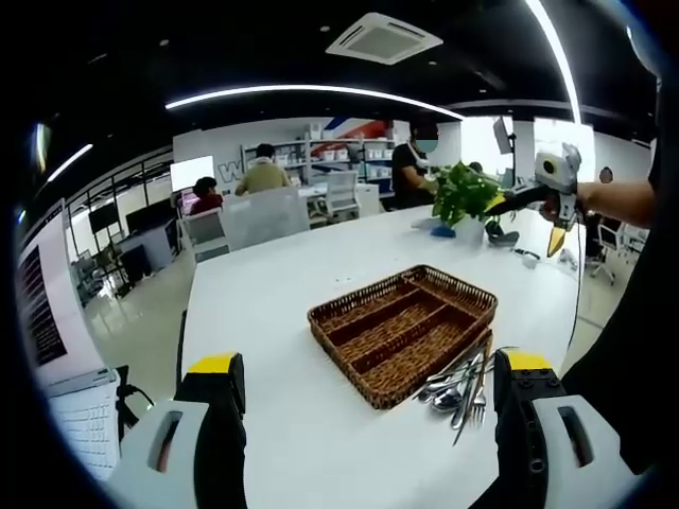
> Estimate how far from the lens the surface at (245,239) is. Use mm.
1066 mm
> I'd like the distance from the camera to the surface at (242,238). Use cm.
105.8 cm
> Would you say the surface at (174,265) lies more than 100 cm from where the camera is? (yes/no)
yes
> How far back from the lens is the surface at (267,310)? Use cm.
52.6 cm
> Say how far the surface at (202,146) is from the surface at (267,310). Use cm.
588.3 cm
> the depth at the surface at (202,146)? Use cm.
398.9 cm
